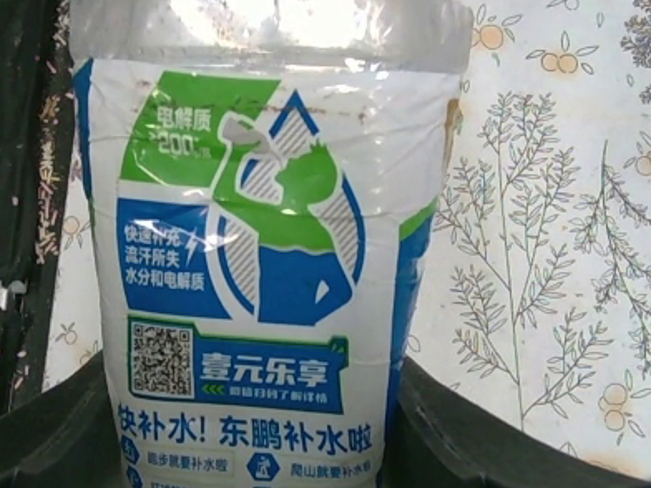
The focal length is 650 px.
Tell me the distance between the camera and point x=168, y=77.
[1] 7.1 in
[2] 3.3 in
Answer: [2]
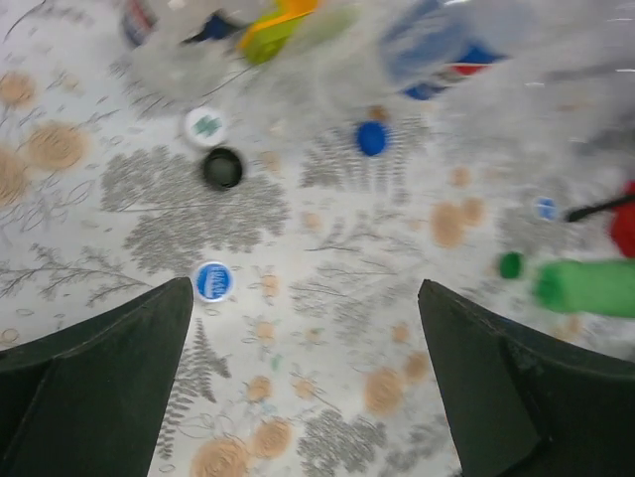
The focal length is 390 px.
Tell me the distance between the camera and point x=229, y=322.
[1] 6.1 in
[2] 1.8 in
[3] 11.1 in
[4] 3.3 in
Answer: [3]
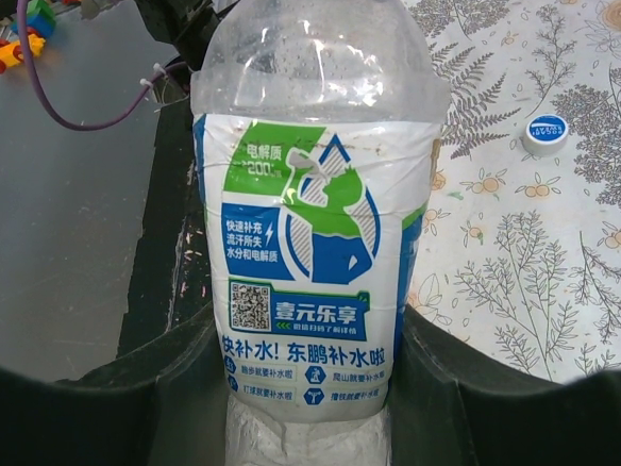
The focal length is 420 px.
Tell me the distance between the camera and point x=171, y=231.
[1] 11.2 in
[2] 16.7 in
[3] 36.7 in
[4] 24.8 in
Answer: [2]
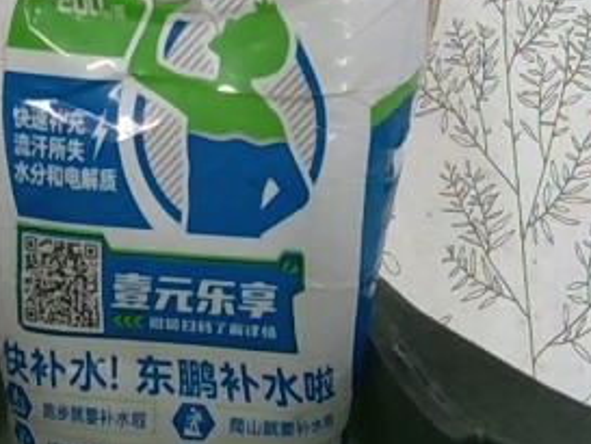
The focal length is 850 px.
Tell me the distance between the camera and point x=260, y=22.
[1] 1.8 in
[2] 6.2 in
[3] 11.4 in
[4] 3.3 in
Answer: [4]
